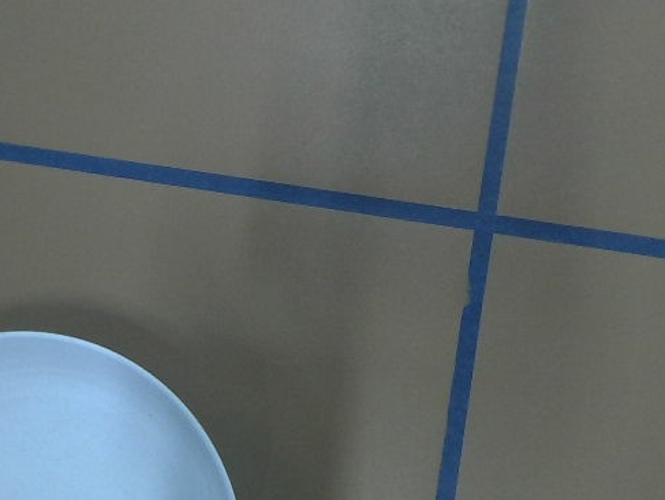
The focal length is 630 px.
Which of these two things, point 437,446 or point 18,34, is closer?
point 437,446

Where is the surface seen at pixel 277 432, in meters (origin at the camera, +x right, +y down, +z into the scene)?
(-0.029, 0.096, 0.333)

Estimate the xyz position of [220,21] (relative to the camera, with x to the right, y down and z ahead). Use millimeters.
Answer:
(-63, -128, 354)

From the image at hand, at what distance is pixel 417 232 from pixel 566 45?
12.9cm

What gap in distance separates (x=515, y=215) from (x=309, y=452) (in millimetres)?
166

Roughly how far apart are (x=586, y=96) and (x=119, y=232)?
0.263 meters

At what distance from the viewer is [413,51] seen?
0.347 m

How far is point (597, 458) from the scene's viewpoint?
32.4cm

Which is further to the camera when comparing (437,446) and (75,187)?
(75,187)

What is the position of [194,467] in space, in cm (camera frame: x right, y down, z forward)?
(-7.0, 11.0, 31.8)

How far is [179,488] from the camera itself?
324mm

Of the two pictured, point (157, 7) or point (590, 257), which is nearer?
point (590, 257)

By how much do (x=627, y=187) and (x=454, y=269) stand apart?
0.330ft

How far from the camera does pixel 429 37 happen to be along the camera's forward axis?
1.138ft

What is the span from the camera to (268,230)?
34.2cm

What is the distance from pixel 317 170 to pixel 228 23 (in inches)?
3.83

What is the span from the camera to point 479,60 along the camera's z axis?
0.344 m

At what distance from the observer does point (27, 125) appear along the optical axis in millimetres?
354

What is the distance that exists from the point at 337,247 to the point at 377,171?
1.84 inches

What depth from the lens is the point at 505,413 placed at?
0.328m

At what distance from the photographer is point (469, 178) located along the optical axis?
0.339 m
